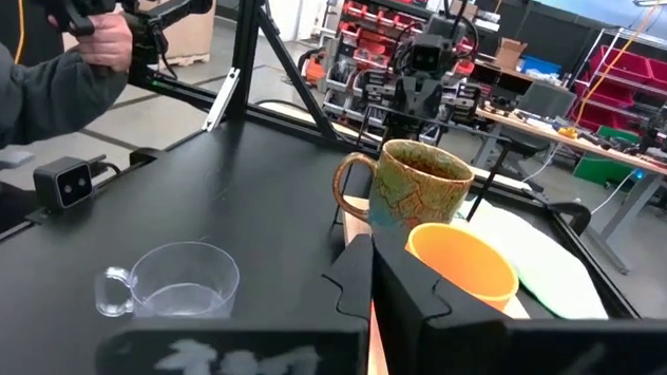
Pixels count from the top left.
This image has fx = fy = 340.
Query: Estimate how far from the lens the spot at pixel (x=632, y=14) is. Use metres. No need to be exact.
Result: 3.60 metres
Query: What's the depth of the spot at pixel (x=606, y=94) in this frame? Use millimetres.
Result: 3848 millimetres
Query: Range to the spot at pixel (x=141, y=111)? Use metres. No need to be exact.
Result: 2.76 metres
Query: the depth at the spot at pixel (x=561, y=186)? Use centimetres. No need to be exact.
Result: 366 centimetres
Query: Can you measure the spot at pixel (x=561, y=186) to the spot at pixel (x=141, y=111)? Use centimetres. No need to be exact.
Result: 418 centimetres
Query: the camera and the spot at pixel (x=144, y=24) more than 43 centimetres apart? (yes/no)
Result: yes
